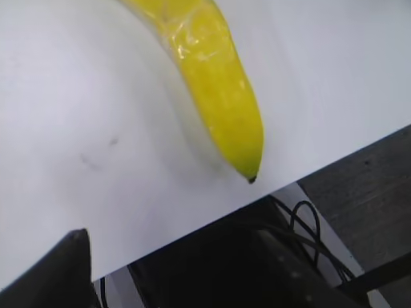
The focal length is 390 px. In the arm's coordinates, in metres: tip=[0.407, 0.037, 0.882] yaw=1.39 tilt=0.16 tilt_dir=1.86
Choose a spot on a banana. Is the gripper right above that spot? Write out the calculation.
Banana: pixel (199, 63)
Spot straight below the gripper: (138, 153)
Gap right in the picture ≈ 0.031 m
Gap up in the picture ≈ 0.053 m
Picture right, in the arm's axes = (cos(yaw), sin(yaw)) = (cos(1.39), sin(1.39)) = (0.180, 0.984)
Picture up, in the arm's axes = (-sin(yaw), cos(yaw)) = (-0.984, 0.180)
Move = gap right · picture right + gap up · picture up = 0.031 · (0.180, 0.984) + 0.053 · (-0.984, 0.180) = (-0.047, 0.040) m
Goal = tip + move = (0.407, 0.037) + (-0.047, 0.040) = (0.360, 0.077) m
Distance to move = √((-0.047)² + 0.040²) = 0.062 m
Lined up (within 0.02 m)? 0.062 ≥ 0.02, so no
